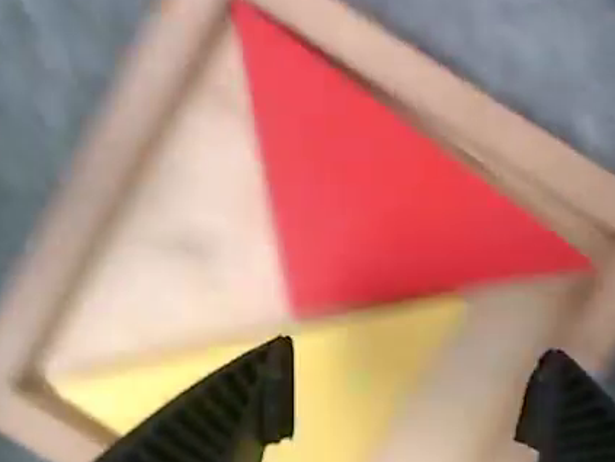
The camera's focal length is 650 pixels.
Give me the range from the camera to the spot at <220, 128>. 15.5 cm
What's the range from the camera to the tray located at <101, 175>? 15.7 cm
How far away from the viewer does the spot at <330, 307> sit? 15.2 cm
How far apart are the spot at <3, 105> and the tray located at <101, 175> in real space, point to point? 2.9 cm
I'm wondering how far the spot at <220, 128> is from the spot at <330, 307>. 4.9 cm
